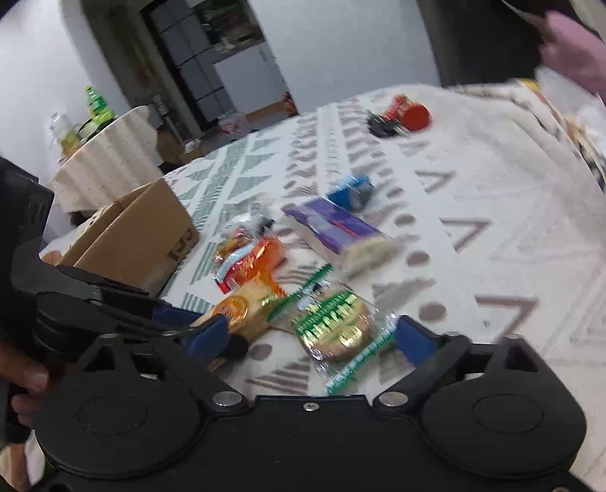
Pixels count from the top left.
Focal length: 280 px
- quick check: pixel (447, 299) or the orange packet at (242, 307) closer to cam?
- Pixel (447, 299).
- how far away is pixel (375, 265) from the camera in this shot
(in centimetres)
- Approximately 21.7 centimetres.
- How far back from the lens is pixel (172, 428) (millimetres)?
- Approximately 42 millimetres.
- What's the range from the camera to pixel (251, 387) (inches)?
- Approximately 7.0 inches.
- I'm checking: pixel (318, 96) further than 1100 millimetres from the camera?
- Yes.
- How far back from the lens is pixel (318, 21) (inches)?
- Approximately 43.0 inches.
